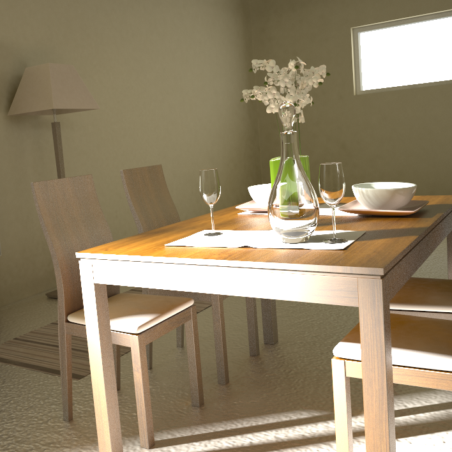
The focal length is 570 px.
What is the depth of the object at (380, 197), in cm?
216.2
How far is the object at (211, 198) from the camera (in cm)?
199.2
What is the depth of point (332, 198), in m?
1.638
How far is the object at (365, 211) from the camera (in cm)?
216.8
